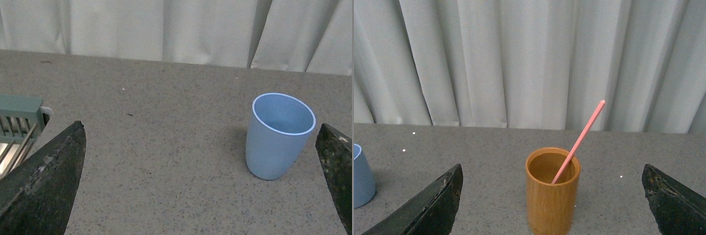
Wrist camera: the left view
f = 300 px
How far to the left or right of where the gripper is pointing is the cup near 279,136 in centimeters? right: 11.8 cm
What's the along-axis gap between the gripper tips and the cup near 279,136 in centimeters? ~19.2 cm
